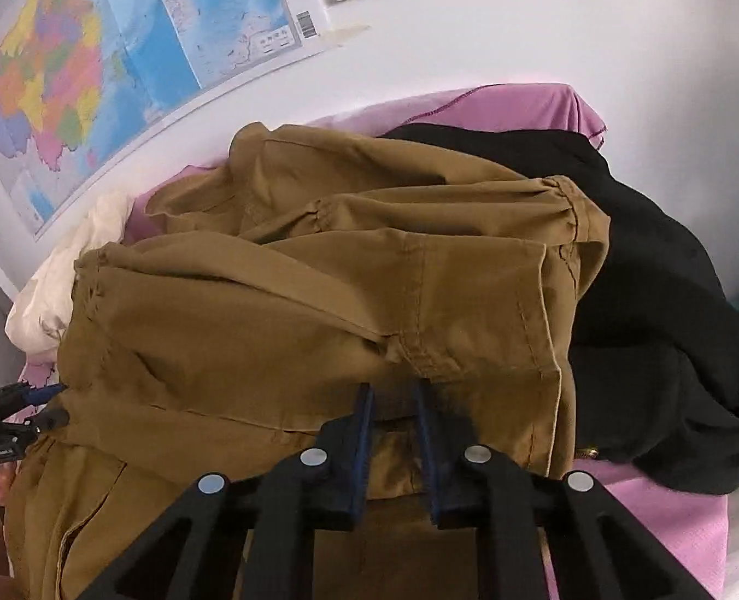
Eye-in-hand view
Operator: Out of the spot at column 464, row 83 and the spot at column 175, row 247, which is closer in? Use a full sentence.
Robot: Of the spot at column 464, row 83 and the spot at column 175, row 247, the camera is closer to the spot at column 175, row 247.
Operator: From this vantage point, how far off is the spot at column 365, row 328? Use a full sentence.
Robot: The spot at column 365, row 328 sits 11.2 centimeters from the camera.
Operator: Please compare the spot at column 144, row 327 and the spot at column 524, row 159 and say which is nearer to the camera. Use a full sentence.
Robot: Comparing how far the spot at column 144, row 327 and the spot at column 524, row 159 are from the camera, the nearer is the spot at column 144, row 327.
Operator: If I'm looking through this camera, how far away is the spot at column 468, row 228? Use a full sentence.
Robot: The spot at column 468, row 228 has a depth from the camera of 12.0 centimeters.
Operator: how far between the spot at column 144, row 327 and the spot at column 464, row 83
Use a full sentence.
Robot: Taking depth into account, the spot at column 144, row 327 and the spot at column 464, row 83 are 33.2 centimeters apart.
